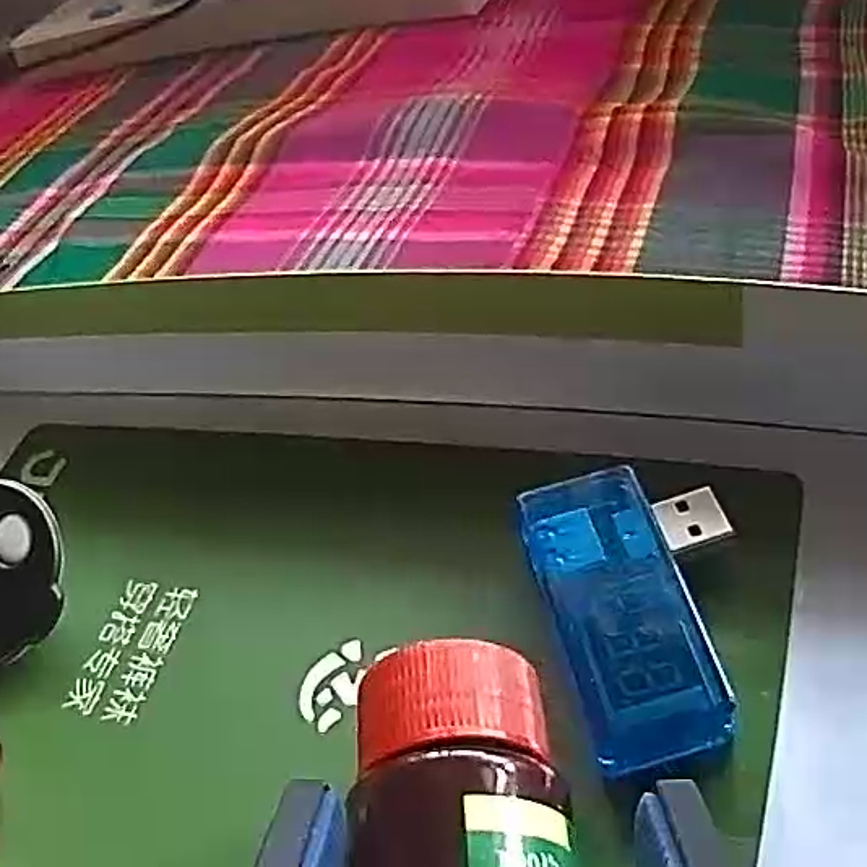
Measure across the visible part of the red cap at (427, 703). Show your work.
Actual span ≈ 2.3 cm
Edge pixels: (358, 706), (541, 699)
Span in pixels = √((541 - 358)² + (706 - 699)²) = 183 px
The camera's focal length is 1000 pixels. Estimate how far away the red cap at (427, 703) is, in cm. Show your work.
Depth = focal length × actual span / span in pixels = 1000 × 2.3 / 183 = 12.6 cm
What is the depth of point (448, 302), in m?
0.191
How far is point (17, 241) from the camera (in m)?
0.319
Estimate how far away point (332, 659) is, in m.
0.177
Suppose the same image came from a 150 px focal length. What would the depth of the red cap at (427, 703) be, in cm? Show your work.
Depth = focal length × actual span / span in pixels = 150 × 2.3 / 183 = 1.9 cm
